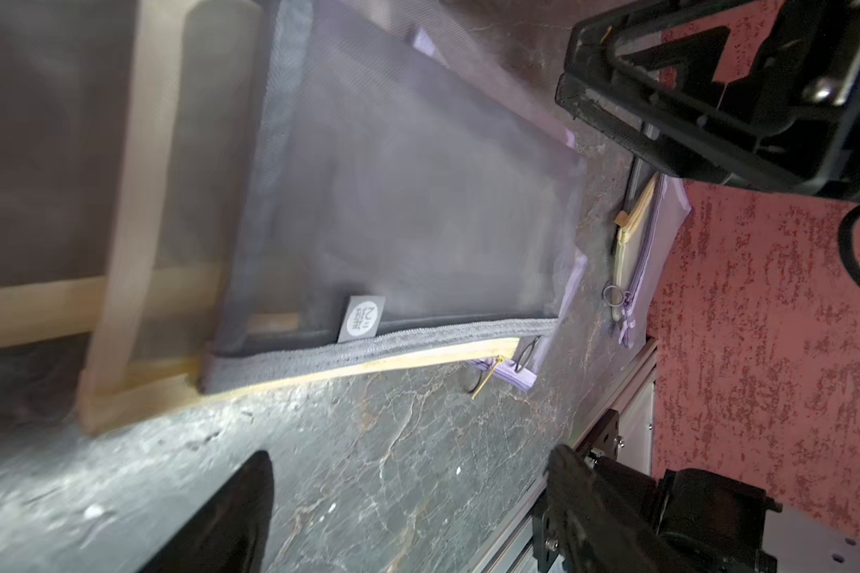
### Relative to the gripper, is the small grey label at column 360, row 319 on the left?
yes

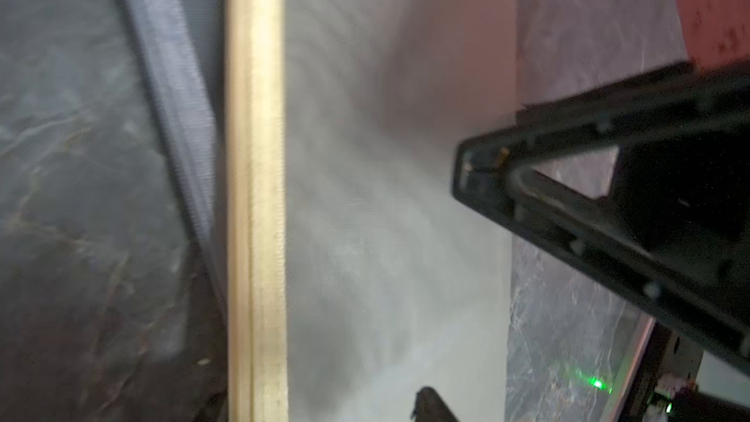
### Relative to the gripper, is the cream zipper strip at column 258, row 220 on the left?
yes

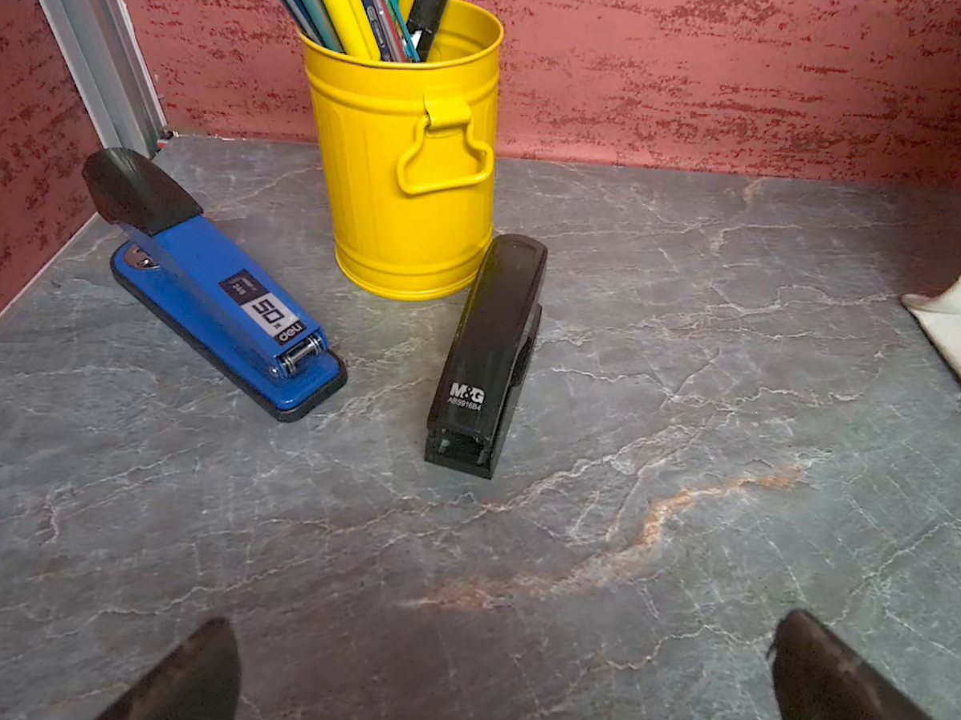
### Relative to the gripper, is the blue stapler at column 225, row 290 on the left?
yes

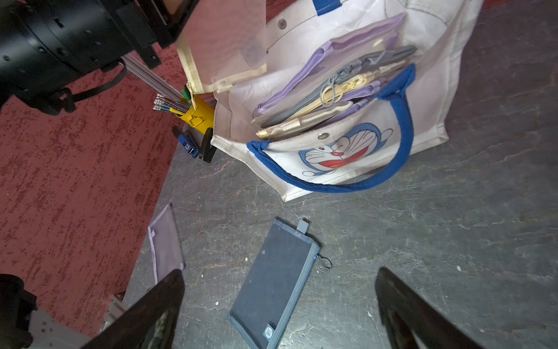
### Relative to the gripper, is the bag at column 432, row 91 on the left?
no

